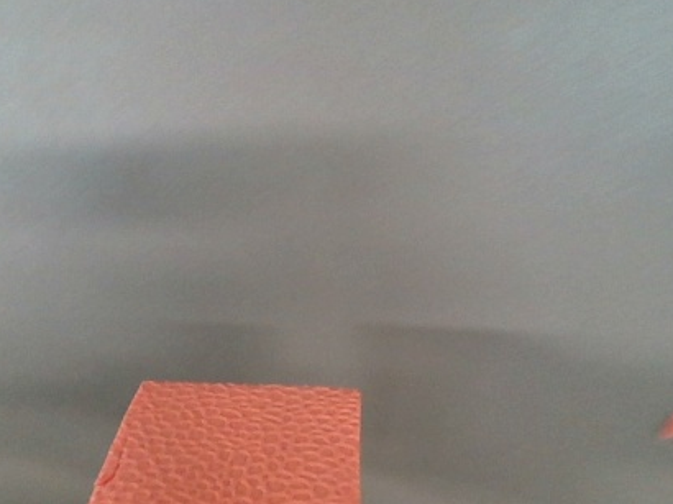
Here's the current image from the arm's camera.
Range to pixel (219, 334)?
26.9 cm.

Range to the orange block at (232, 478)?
12.4 cm.

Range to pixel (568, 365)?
24.9 cm.

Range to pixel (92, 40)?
25.0 cm.

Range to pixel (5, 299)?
27.9 cm.

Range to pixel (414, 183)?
24.5 cm.

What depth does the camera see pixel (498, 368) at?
25.4 cm.

